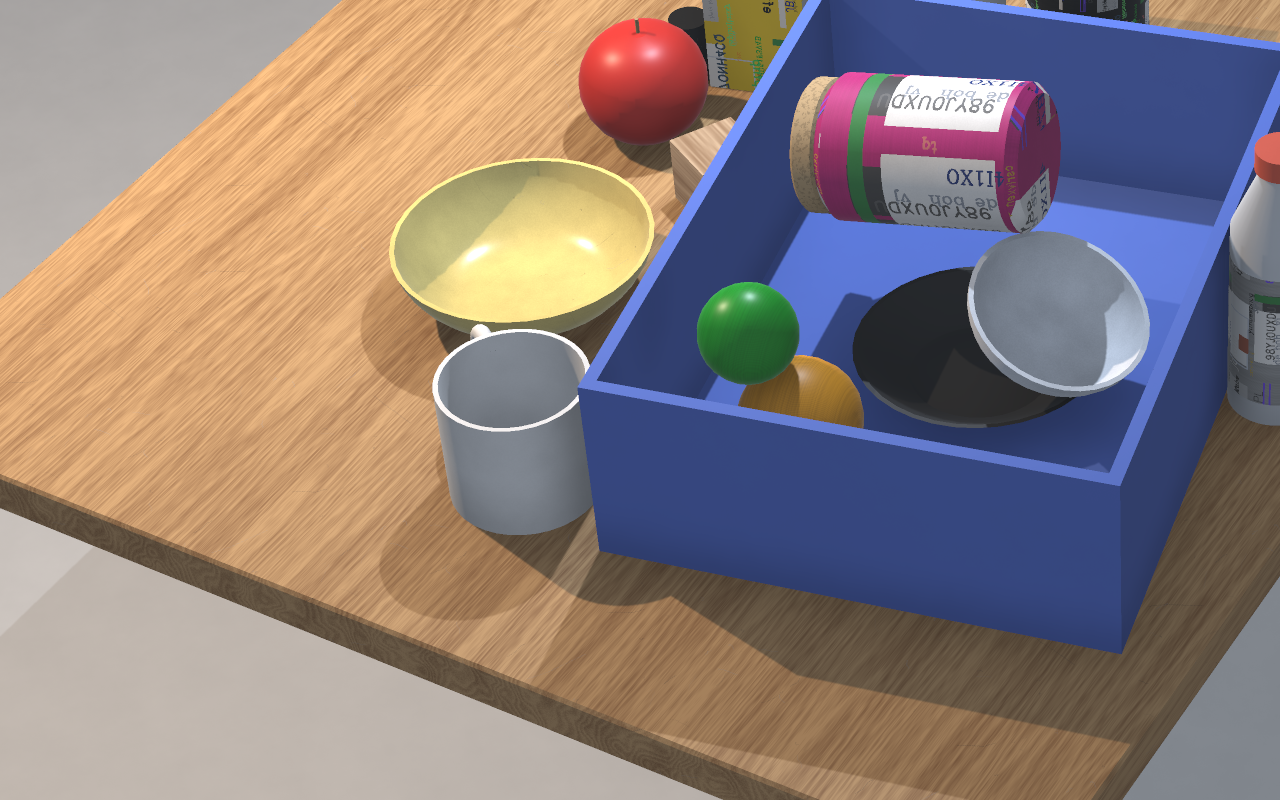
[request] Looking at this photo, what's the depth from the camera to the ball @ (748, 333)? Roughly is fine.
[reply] 6 ft
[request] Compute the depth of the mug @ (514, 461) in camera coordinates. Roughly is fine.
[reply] 7 ft
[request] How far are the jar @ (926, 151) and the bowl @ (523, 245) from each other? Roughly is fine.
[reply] 1 ft
